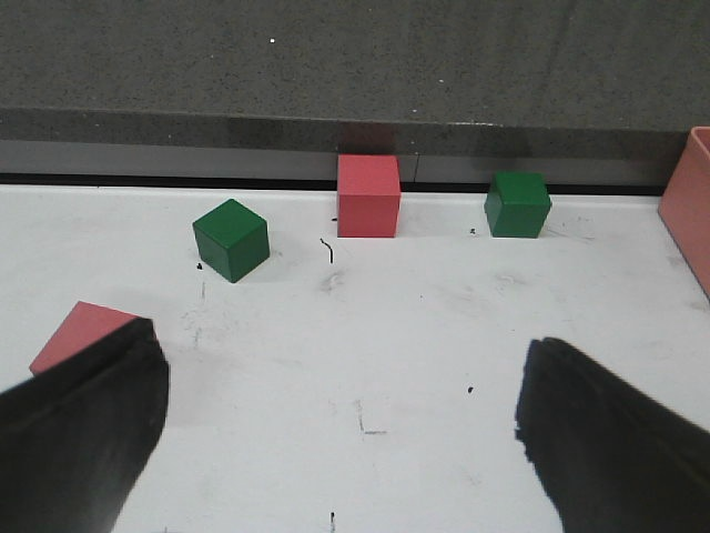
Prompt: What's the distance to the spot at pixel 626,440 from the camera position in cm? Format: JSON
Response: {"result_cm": 7.6}

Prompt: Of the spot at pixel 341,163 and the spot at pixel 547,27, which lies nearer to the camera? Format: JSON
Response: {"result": "spot at pixel 341,163"}

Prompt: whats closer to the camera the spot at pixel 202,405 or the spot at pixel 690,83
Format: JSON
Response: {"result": "spot at pixel 202,405"}

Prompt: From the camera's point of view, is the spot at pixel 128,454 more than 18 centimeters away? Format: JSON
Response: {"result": false}

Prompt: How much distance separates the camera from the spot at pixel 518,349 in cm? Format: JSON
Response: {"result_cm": 47.5}

